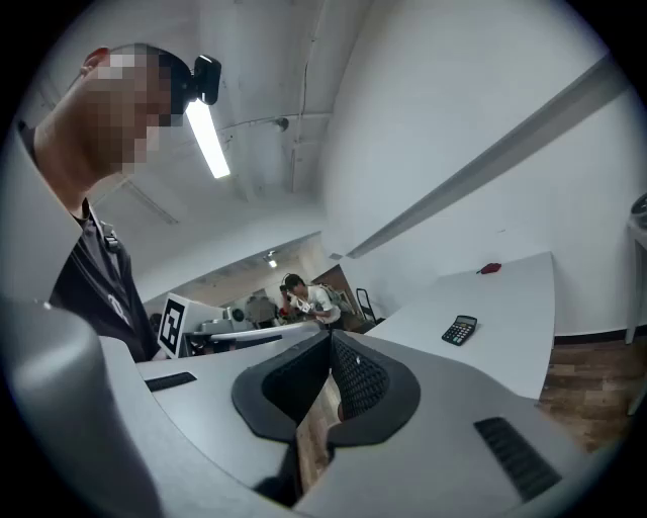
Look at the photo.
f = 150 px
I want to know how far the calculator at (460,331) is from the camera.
491 millimetres
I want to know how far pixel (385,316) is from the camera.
2121 millimetres
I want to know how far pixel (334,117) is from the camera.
1341 millimetres
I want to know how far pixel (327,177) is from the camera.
1968 millimetres
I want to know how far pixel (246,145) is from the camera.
1402 millimetres
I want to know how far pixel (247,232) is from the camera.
2149 millimetres
